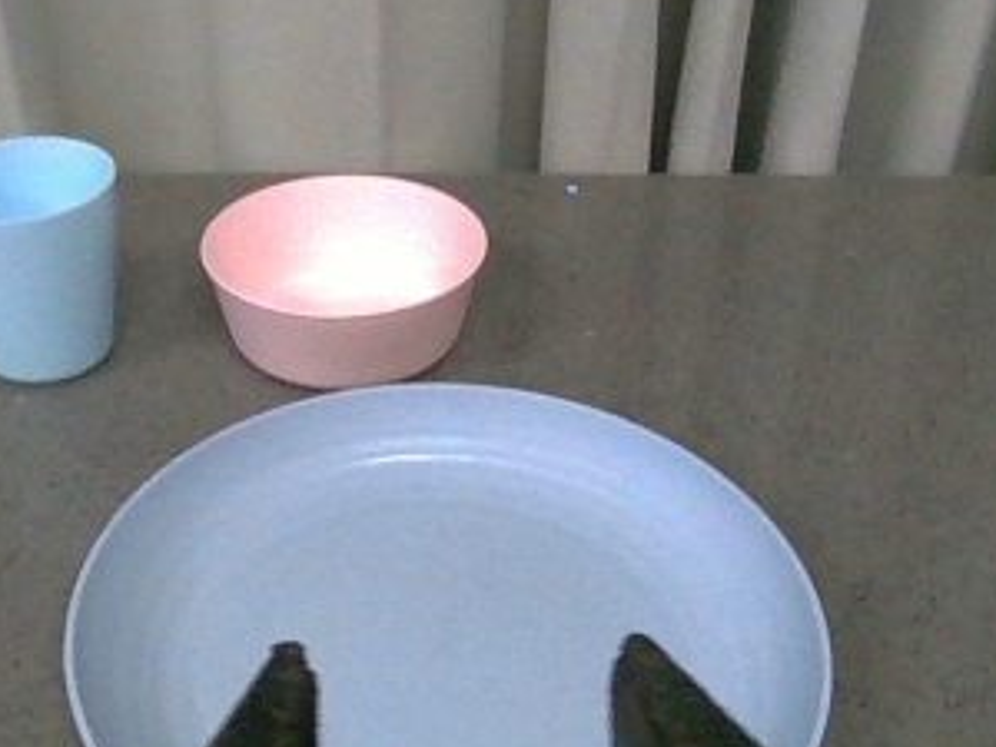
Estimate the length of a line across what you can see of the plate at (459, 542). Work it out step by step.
Physical size ≈ 21.5 cm
Edges: (68, 667), (828, 667)
Size in pixels = 828 - 68 = 760 px
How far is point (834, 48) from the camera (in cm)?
65.2
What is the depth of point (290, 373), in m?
0.53
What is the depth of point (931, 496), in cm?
47.7
